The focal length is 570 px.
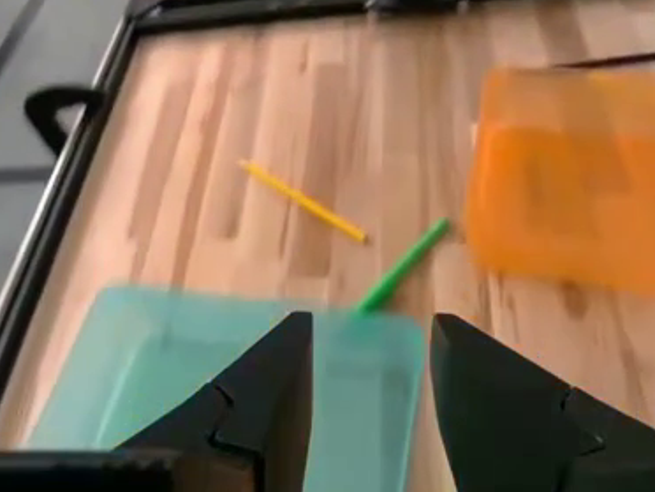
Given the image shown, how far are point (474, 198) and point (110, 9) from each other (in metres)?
2.551

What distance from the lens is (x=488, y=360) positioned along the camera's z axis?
0.084 meters

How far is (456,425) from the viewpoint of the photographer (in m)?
0.090

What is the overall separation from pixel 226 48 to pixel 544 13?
1.246 ft

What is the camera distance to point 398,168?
55.2 centimetres

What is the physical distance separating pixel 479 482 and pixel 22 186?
7.251ft

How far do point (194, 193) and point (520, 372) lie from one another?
0.527 meters

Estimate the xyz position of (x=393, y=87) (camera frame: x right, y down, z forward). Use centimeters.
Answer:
(7.2, -17.2, 61.6)

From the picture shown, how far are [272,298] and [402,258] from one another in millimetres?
116

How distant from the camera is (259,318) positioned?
48.0 cm

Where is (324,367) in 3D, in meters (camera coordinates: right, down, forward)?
(-0.002, 0.095, 0.449)

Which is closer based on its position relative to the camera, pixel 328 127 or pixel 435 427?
pixel 435 427

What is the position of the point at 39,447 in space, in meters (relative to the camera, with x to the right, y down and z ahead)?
(-0.226, 0.157, 0.445)

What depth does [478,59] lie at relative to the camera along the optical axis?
2.032 feet

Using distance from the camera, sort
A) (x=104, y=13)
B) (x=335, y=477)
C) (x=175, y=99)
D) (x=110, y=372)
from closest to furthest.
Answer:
(x=335, y=477)
(x=110, y=372)
(x=175, y=99)
(x=104, y=13)

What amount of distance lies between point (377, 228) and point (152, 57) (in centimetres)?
40.5

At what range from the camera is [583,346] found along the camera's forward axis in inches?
16.79

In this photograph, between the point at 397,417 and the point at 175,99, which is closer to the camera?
the point at 397,417

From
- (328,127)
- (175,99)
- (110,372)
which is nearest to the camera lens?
(110,372)

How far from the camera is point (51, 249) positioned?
1.846 feet

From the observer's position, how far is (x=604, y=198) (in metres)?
0.489

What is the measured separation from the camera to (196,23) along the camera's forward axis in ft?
2.415

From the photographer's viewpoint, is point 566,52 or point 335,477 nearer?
point 335,477
